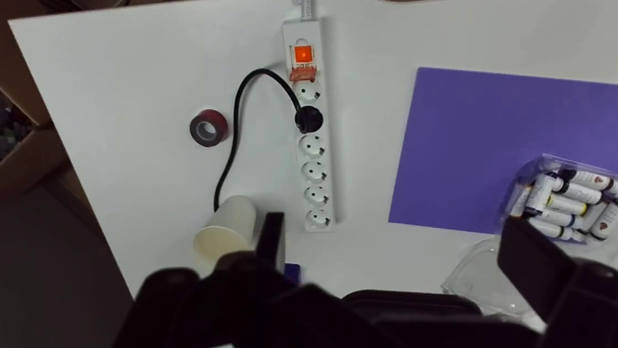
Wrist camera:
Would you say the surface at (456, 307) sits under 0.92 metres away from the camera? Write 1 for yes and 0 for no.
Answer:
1
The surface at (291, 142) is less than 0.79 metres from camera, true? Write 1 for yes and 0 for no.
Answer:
1
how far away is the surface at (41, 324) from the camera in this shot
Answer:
1.307 metres
